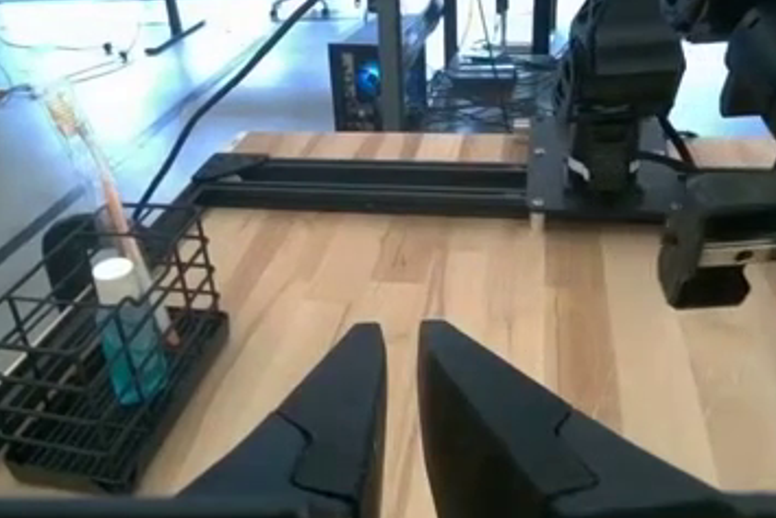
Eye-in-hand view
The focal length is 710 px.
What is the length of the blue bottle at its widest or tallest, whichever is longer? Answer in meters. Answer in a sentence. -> I'd say 0.087 m.
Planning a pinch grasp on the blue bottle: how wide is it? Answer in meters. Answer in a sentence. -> I'd put it at 0.031 m.
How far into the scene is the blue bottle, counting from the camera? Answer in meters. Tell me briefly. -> Roughly 0.399 m from the viewpoint.
